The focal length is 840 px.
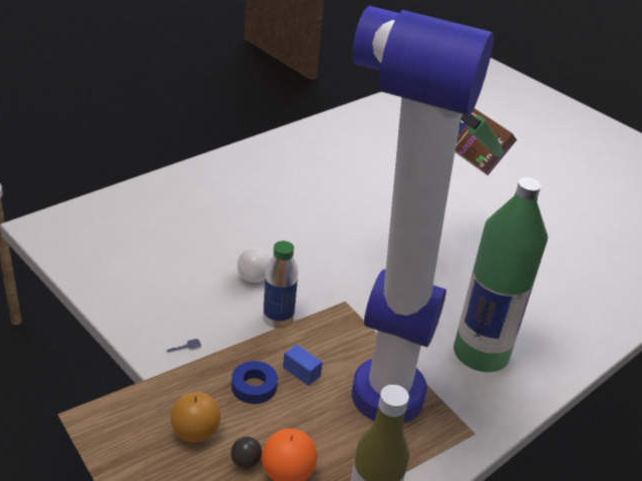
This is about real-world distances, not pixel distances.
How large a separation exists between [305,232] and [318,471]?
0.511m

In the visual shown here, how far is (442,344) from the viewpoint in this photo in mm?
1288

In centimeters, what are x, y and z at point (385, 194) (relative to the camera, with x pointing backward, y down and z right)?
(-160.3, -8.8, 12.4)

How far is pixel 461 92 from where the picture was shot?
745mm

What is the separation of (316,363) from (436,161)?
44.7 cm

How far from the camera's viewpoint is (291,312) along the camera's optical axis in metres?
1.274

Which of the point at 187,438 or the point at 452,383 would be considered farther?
the point at 452,383

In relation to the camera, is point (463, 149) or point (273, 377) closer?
point (273, 377)

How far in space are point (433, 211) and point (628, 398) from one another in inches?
68.79

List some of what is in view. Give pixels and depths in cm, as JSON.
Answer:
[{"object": "ball", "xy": [246, 452], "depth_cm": 105.0}, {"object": "box", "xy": [479, 150], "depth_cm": 131.7}]

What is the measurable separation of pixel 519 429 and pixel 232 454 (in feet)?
1.324

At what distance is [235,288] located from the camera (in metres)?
1.350

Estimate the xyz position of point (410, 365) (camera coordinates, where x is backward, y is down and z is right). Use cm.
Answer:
(-111.3, 16.7, 12.0)

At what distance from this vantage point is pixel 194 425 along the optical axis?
106.3cm

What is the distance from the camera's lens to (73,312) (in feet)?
4.270

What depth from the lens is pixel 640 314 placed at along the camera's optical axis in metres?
1.387

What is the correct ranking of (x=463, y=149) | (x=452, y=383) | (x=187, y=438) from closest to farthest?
1. (x=187, y=438)
2. (x=452, y=383)
3. (x=463, y=149)

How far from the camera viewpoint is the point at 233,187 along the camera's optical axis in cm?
157.5
